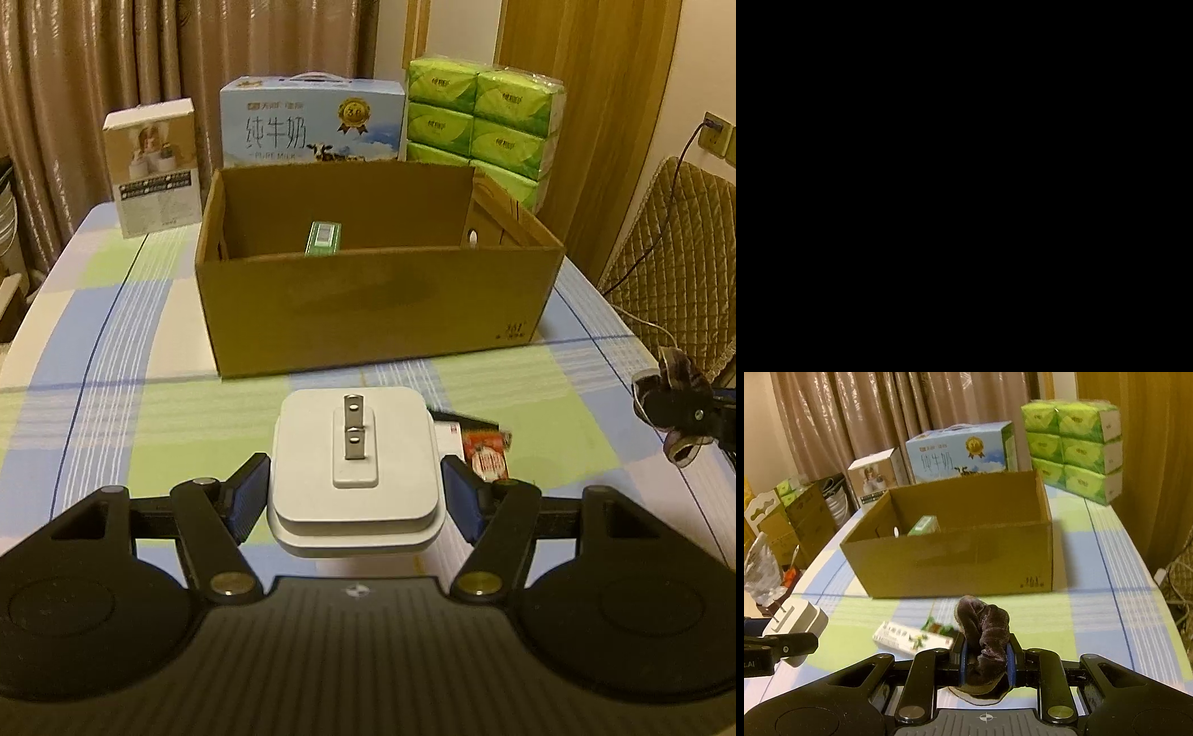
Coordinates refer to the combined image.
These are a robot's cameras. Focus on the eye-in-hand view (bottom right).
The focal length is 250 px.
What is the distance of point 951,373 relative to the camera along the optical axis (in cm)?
119.9

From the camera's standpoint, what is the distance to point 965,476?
50.1 centimetres

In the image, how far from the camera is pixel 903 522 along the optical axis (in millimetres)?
589

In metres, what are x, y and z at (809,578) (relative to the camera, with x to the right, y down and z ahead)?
(-0.418, 0.052, 0.570)

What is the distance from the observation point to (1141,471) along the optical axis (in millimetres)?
630

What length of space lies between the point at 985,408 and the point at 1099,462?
3.406ft

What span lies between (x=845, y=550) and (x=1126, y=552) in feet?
1.65

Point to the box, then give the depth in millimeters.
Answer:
(952, 561), 368 millimeters

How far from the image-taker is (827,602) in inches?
18.72

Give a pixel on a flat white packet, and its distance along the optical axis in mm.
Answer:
(908, 637), 335 mm

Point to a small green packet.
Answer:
(924, 525)

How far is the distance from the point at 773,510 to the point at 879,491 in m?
1.04

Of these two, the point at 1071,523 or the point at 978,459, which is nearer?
the point at 1071,523

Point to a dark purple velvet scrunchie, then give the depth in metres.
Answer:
[985, 632], 0.119 metres

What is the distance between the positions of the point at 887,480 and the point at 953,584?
41.4 cm

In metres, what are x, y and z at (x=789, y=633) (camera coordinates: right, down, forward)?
(-0.158, 0.064, 0.173)

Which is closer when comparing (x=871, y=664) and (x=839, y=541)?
(x=871, y=664)

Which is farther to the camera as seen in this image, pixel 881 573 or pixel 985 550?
pixel 881 573

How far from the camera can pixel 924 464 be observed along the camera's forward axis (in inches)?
26.14

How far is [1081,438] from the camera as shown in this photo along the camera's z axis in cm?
51.3

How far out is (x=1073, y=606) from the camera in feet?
1.15
